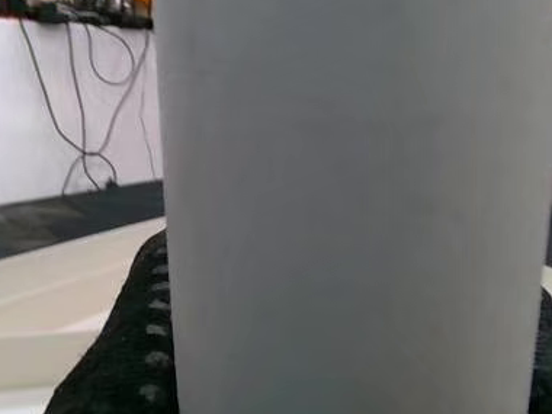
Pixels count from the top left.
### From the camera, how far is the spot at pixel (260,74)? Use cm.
Approx. 5.2 cm

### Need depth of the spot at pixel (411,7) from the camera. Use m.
Approx. 0.051 m

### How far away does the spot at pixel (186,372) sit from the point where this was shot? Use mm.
Approx. 59 mm

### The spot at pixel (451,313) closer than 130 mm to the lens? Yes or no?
Yes

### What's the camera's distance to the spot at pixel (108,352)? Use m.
Approx. 0.065 m

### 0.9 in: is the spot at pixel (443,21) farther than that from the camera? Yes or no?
Yes

